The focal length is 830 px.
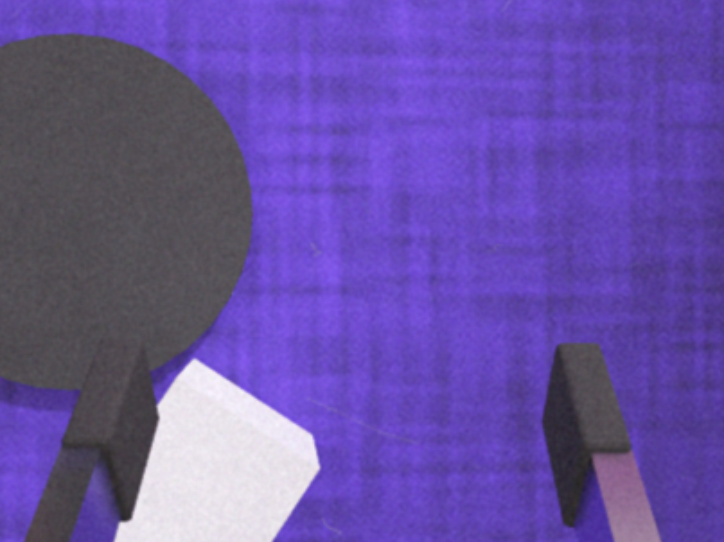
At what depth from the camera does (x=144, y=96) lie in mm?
215

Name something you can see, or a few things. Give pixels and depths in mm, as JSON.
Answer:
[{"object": "coaster", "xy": [67, 207], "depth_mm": 213}, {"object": "block", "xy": [216, 485], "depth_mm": 184}]

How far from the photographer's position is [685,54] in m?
0.235

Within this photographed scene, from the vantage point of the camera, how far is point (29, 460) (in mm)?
216

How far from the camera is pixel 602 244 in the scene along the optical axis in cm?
23.2

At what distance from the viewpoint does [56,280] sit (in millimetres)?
213

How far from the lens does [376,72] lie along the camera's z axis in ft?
0.740

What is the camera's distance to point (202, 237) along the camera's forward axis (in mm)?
217

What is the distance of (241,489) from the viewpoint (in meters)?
0.185
